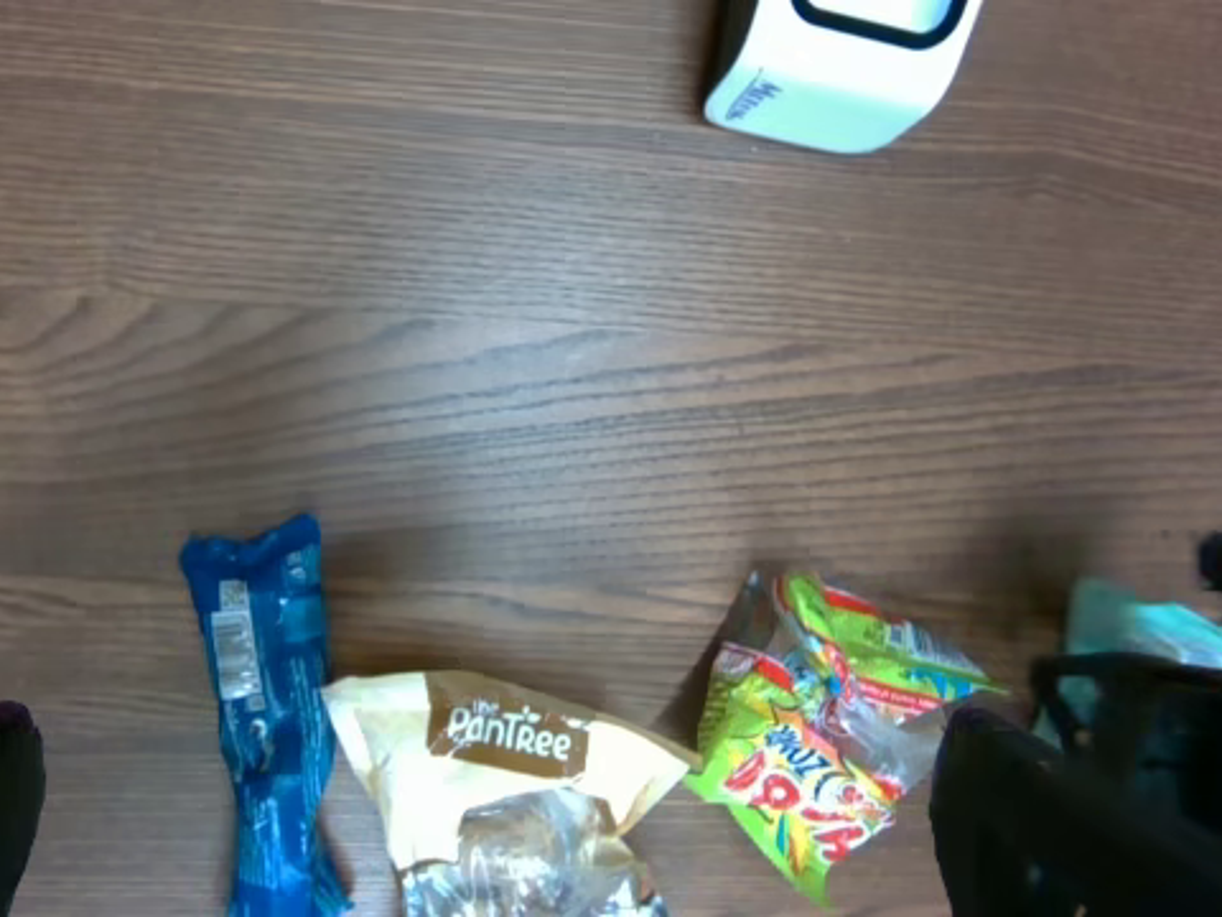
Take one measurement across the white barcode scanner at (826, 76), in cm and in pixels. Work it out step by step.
Real size ≈ 9.2 cm
Edges: (719, 76), (950, 76)
Size in the image = 950 − 719 = 231 px
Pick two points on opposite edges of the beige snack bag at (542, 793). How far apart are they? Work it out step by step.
Real size ≈ 12.6 cm
Edges: (370, 793), (665, 793)
Size in the image = 665 − 370 = 295 px
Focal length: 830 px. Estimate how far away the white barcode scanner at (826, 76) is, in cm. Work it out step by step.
Distance from the camera = focal length × real size ÷ size in the image = 830 × 9.2 ÷ 231 = 33.1 cm
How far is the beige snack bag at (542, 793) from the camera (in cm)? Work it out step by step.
Distance from the camera = focal length × real size ÷ size in the image = 830 × 12.6 ÷ 295 = 35.5 cm
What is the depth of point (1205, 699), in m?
0.301
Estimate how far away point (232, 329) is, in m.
0.363
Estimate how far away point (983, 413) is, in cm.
41.1
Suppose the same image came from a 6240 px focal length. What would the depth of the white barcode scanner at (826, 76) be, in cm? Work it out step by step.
Distance from the camera = focal length × real size ÷ size in the image = 6240 × 9.2 ÷ 231 = 248.5 cm
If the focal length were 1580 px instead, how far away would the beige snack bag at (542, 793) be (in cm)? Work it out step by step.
Distance from the camera = focal length × real size ÷ size in the image = 1580 × 12.6 ÷ 295 = 67.5 cm
